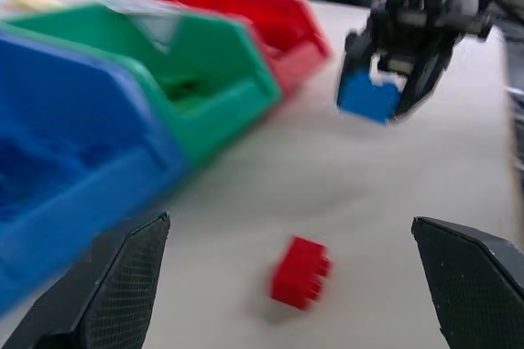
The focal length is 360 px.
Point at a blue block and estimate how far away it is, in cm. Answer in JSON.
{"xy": [364, 98], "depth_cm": 24.0}
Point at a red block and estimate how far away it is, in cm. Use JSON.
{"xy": [297, 280], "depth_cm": 17.7}
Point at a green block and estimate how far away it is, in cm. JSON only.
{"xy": [207, 80], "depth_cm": 32.7}
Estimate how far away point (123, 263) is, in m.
0.07
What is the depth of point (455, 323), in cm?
7.9
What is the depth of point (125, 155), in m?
0.20
